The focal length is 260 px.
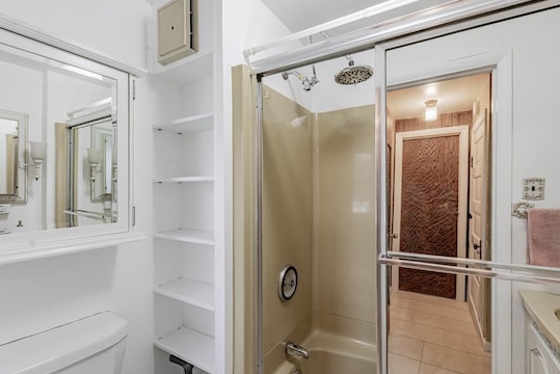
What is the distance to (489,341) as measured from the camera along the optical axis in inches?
45.4

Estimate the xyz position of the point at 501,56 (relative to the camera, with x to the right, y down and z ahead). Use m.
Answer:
(0.93, -0.55, 1.07)

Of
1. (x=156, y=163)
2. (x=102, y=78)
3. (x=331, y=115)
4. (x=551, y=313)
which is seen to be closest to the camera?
(x=551, y=313)

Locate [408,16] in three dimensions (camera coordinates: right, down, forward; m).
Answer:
(0.47, -0.61, 0.93)

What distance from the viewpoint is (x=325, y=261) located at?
6.33ft

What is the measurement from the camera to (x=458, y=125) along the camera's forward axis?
45.4 inches

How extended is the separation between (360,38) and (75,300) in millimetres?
1619

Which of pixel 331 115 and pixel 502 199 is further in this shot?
pixel 331 115

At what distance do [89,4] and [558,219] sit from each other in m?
2.21

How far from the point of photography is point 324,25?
1054 millimetres

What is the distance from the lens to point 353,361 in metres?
1.69

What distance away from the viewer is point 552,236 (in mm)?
1001

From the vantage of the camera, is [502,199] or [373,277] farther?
[373,277]

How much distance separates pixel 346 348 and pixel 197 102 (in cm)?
187

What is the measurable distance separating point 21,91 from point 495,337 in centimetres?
221

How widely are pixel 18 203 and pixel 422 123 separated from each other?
5.52 feet

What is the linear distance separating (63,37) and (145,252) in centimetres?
99

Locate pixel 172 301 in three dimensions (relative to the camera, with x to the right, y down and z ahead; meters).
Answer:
(-0.61, 0.66, 1.50)

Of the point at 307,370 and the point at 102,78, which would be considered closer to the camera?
the point at 102,78

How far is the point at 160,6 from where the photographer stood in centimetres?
142

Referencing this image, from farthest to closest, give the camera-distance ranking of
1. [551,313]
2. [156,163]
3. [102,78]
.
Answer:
1. [156,163]
2. [102,78]
3. [551,313]

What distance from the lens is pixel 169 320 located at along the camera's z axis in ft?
4.89

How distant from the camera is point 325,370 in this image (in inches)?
68.6
